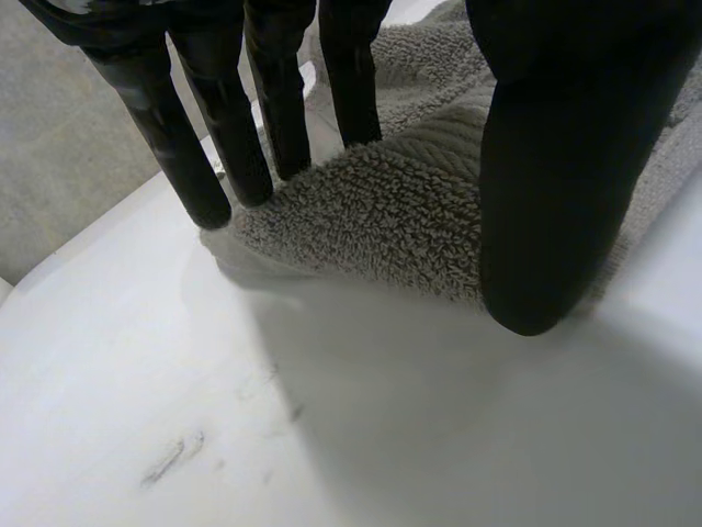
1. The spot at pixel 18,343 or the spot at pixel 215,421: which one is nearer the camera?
It looks like the spot at pixel 215,421 is nearer.
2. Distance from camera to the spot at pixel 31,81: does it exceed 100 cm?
no
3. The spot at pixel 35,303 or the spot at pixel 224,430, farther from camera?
Looks like the spot at pixel 35,303.
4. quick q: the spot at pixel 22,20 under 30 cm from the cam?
no
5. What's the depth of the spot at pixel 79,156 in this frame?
58.8 cm from the camera.
